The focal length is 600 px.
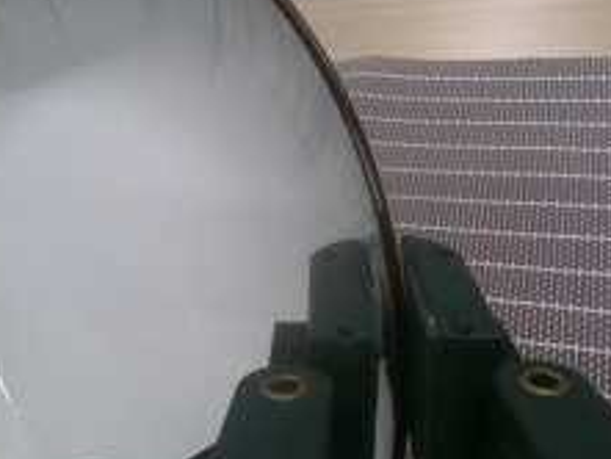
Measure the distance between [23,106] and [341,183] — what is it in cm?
10.3

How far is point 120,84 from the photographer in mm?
154

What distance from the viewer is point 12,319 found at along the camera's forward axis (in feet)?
0.590

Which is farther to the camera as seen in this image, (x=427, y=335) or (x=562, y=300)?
(x=562, y=300)

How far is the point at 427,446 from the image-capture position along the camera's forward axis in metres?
0.075

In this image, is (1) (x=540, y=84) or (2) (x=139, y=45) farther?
(1) (x=540, y=84)

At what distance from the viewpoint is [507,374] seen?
70mm

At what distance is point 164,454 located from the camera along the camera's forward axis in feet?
0.522

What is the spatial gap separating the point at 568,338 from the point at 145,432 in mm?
122

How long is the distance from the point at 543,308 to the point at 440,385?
0.117 meters

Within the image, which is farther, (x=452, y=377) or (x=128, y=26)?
(x=128, y=26)

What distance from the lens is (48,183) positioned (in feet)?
0.569

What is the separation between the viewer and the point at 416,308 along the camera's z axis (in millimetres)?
84

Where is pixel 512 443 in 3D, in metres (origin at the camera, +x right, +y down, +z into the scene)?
(0.022, 0.023, 0.063)

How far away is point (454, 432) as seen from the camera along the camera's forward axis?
0.074 meters

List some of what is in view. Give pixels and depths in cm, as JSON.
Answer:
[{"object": "plate", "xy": [87, 230], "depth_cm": 17.2}]

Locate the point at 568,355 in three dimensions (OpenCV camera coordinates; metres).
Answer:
(0.075, 0.036, 0.167)

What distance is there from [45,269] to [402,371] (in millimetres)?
127
